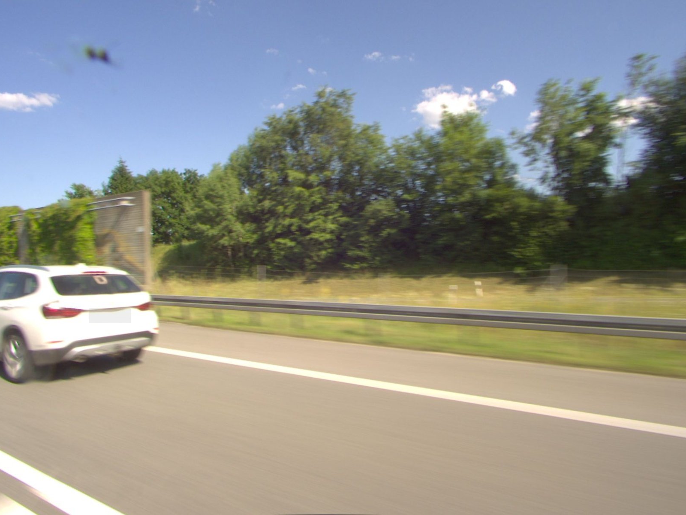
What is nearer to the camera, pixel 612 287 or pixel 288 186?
pixel 612 287

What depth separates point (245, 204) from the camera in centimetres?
4194

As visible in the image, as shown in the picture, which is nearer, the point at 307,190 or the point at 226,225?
the point at 307,190

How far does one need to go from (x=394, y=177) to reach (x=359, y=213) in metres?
5.57

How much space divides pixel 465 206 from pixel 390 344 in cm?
2691

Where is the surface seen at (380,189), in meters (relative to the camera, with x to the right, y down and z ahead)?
(3.47, -6.13, 40.19)

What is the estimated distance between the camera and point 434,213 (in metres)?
33.5

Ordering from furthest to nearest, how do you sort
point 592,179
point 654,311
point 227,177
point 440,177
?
point 227,177
point 440,177
point 592,179
point 654,311

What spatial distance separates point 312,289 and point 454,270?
40.5 feet

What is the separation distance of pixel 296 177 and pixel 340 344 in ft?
103

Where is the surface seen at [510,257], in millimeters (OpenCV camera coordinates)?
(12021, -5, 30857)

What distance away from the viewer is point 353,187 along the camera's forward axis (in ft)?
134

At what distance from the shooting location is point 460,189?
1267 inches

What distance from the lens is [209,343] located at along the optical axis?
27.8ft

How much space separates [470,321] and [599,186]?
3072 cm

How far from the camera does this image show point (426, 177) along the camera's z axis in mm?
34412

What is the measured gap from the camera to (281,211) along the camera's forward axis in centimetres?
3950

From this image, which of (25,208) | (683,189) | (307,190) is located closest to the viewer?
(25,208)

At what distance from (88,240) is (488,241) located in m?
26.0

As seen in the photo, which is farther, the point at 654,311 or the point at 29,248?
the point at 29,248

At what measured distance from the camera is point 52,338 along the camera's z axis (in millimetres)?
4947

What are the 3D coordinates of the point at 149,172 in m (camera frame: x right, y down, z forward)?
(-30.83, -13.01, 65.96)

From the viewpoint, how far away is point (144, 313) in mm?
5395
